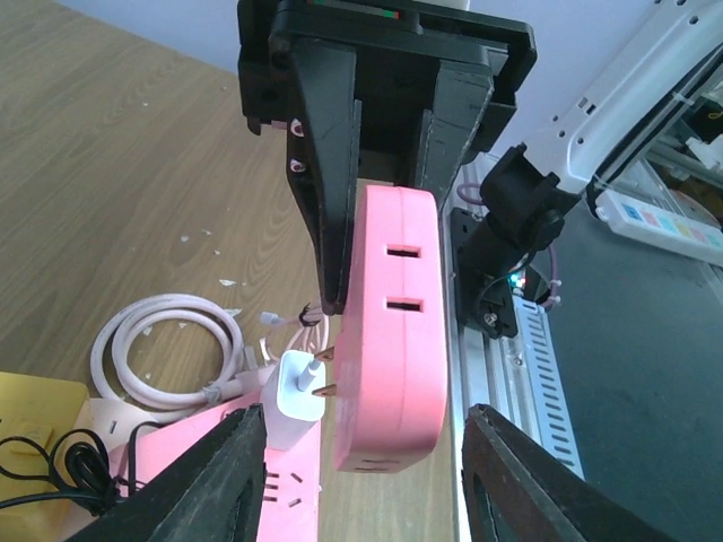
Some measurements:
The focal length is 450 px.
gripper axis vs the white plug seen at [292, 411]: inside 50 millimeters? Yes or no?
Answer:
no
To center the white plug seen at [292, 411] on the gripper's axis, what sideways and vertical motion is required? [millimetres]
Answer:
37 millimeters left, 93 millimeters down
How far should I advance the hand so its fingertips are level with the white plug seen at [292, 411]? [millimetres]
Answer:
108 millimeters
